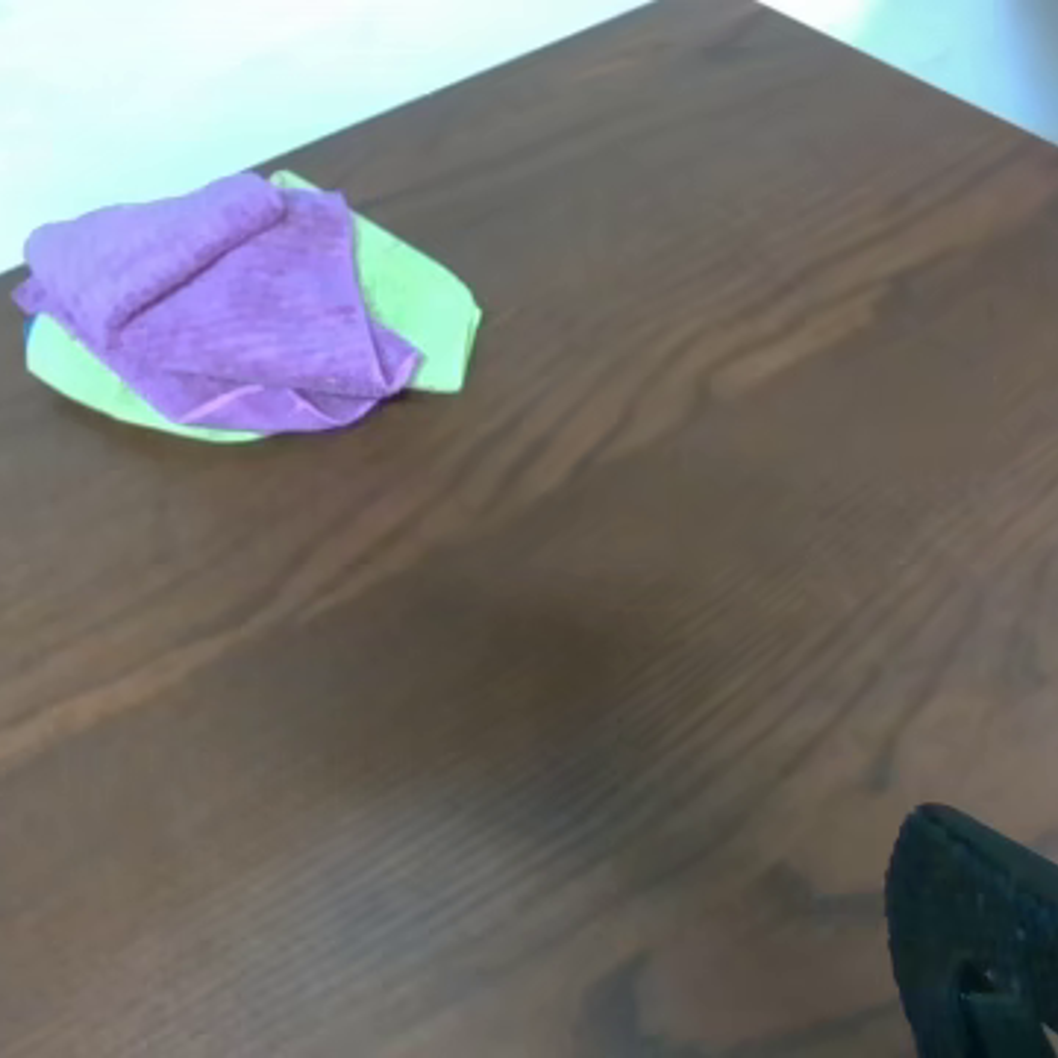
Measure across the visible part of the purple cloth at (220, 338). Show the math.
Actual span ≈ 12.2 cm
Opposite edges: (184, 197), (243, 428)
Span in the image = sqrt((243 - 184)^2 + (428 - 197)^2) = 238 px
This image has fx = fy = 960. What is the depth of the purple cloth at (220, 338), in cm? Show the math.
Distance = focal length * actual span / span in the image = 960 * 12.2 / 238 = 49.2 cm
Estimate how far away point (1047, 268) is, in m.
0.48
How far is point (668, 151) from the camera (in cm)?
58.3
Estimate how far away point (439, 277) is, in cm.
49.3
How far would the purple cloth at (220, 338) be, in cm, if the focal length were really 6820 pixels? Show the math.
Distance = focal length * actual span / span in the image = 6820 * 12.2 / 238 = 349.6 cm
